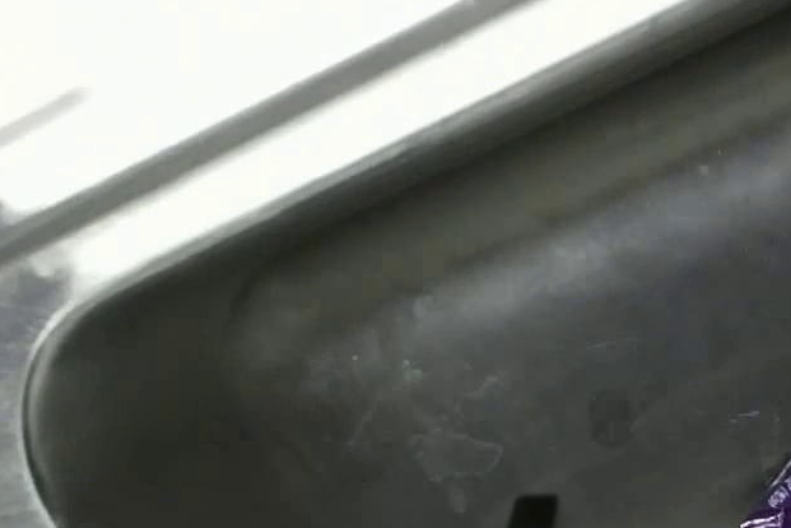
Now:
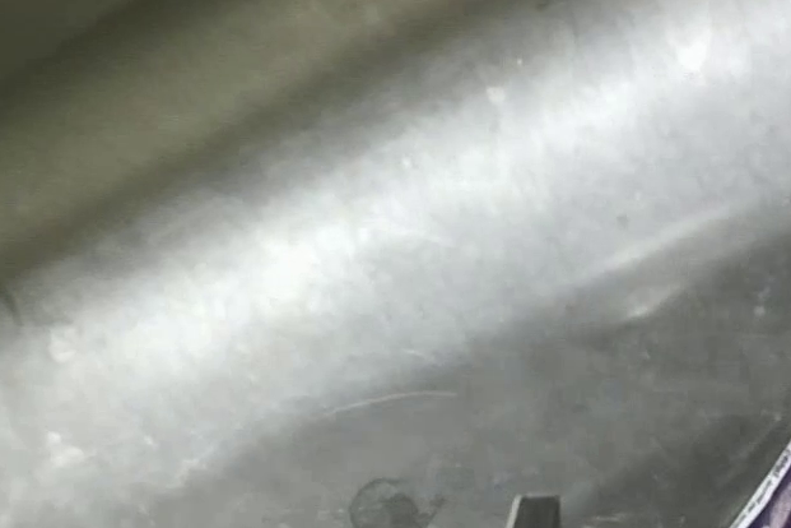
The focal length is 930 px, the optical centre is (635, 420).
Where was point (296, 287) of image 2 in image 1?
[571, 275]
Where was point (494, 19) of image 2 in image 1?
[706, 127]
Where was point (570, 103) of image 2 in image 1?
[744, 174]
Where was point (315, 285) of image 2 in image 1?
[583, 273]
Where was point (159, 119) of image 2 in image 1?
[504, 177]
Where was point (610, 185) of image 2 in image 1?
[764, 220]
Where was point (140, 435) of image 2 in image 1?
[463, 362]
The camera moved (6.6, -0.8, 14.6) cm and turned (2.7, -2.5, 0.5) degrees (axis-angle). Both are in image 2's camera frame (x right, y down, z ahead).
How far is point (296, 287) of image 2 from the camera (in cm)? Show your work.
Same point in image 1: (571, 275)
Lens distortion: small
Without the rotation = (571, 275) rotated by (-2.7, 2.5, -0.5) degrees = (611, 320)
Parallax in x = 611 - 296 = 315 px
Pixels from centre = 611 - 635 = -24 px
Depth = (focal length * move right - pixels from centre * move ahead) / parallax = (930 * 6.6 - (-24) * 14.6) / 315 = (6138 - (-350.4)) / 315 = 6488.4 / 315 = 20.6 cm
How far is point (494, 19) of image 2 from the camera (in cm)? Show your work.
Same point in image 1: (706, 127)
Lens distortion: small
Without the rotation = (706, 127) rotated by (-2.7, 2.5, -0.5) degrees = (743, 173)
Parallax in x = 743 - 494 = 249 px
Pixels from centre = 743 - 635 = 108 px
Depth = (focal length * move right - pixels from centre * move ahead) / parallax = (930 * 6.6 - 108 * 14.6) / 249 = (6138 - 1576.8) / 249 = 4561.2 / 249 = 18.3 cm
